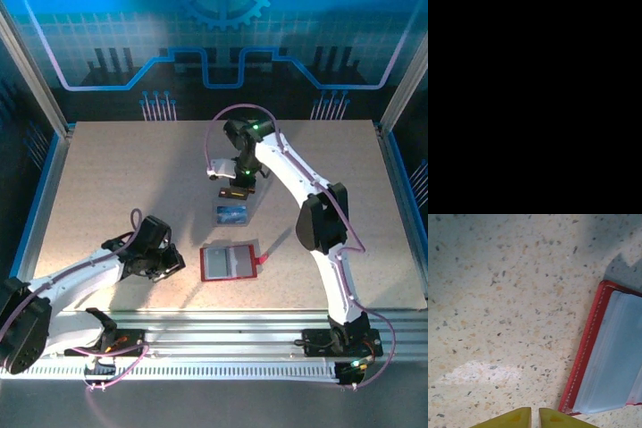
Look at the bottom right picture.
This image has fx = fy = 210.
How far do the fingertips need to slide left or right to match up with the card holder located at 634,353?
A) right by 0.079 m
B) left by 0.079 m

A

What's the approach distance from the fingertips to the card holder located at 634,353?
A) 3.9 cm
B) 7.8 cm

B

